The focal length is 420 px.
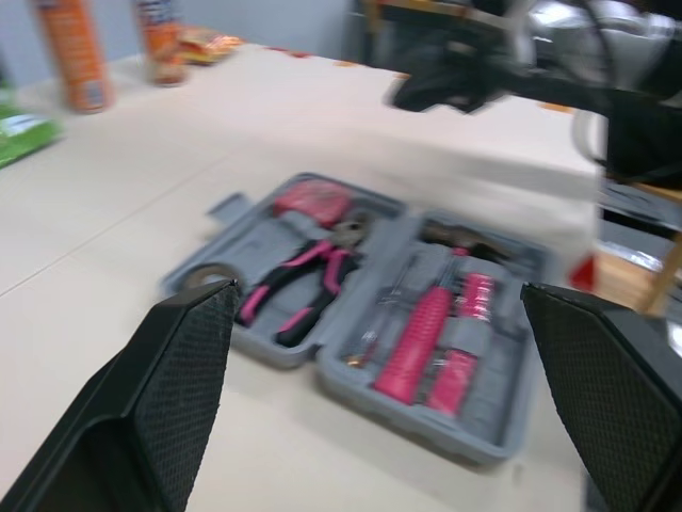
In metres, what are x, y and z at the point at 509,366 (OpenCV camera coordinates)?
(0.106, 0.071, 0.265)

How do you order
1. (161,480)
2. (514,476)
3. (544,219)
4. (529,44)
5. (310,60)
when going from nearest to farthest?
(161,480)
(514,476)
(529,44)
(544,219)
(310,60)

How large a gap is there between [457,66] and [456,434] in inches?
10.65

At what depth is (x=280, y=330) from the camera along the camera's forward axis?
0.867 feet

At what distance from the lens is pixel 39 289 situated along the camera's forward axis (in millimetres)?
305

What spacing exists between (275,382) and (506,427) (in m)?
0.133

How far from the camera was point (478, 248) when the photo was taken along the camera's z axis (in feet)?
1.152

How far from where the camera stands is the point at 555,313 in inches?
3.44

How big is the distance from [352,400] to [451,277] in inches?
5.16

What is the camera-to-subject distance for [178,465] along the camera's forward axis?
6.8cm

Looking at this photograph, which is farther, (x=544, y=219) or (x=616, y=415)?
(x=544, y=219)

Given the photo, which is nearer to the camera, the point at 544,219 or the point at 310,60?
the point at 544,219

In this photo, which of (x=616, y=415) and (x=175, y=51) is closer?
(x=616, y=415)

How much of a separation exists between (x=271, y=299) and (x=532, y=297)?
215mm

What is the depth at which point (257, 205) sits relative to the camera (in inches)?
14.72

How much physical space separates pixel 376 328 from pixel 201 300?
0.688ft

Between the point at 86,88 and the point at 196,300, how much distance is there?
1.935ft

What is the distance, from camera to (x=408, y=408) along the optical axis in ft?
0.746

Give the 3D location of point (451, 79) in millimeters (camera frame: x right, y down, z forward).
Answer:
(89, -142, 340)

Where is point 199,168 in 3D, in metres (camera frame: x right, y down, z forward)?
(-0.155, -0.095, 0.459)

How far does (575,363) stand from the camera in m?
0.080

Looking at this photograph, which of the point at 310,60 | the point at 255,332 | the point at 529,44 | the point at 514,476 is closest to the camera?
the point at 514,476

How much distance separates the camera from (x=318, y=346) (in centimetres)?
26.3
